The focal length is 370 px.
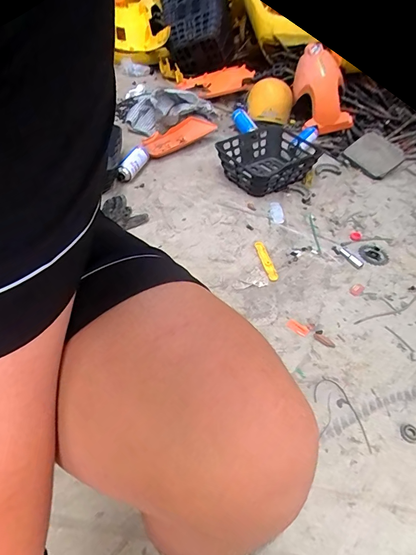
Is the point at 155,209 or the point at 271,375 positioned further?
the point at 155,209

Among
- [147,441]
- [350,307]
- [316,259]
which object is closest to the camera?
[147,441]

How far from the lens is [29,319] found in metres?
0.201

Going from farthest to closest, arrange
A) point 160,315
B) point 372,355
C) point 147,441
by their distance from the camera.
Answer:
1. point 372,355
2. point 160,315
3. point 147,441

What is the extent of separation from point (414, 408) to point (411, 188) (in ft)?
2.545

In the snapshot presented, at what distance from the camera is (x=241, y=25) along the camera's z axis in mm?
1744

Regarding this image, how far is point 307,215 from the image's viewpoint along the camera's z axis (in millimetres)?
1136

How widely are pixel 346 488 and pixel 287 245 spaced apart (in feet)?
2.068

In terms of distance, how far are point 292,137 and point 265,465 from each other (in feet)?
4.094

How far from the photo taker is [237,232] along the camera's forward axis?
1.089 meters

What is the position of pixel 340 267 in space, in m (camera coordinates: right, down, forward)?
(0.375, -0.028, 1.039)

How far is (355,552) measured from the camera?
594 mm

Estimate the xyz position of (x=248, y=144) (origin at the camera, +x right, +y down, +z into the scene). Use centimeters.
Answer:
(14.3, -47.1, 129.4)

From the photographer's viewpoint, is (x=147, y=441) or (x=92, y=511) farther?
(x=92, y=511)

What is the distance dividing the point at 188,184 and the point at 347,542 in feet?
3.303

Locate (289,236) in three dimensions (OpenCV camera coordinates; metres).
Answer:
(0.243, -0.123, 1.085)

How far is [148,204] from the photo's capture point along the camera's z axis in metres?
1.162

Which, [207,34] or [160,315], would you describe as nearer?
[160,315]

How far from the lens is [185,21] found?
5.340 ft

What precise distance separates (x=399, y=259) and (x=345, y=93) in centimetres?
72.2

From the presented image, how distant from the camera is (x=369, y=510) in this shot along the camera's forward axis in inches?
24.99

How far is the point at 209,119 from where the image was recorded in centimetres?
140.8

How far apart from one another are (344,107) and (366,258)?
26.58 inches
